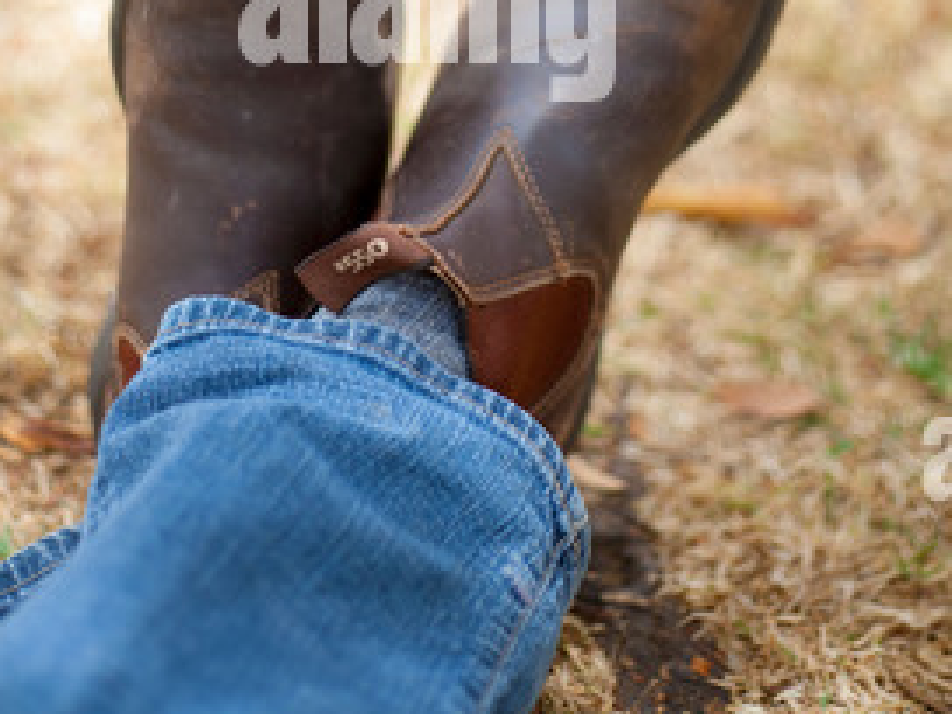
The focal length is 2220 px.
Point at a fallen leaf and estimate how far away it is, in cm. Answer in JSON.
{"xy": [729, 204], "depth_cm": 96.2}
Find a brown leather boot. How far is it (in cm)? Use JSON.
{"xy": [600, 152], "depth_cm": 83.4}
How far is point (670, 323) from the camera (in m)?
0.907
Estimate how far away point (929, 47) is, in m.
1.042
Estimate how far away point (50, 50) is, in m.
1.003
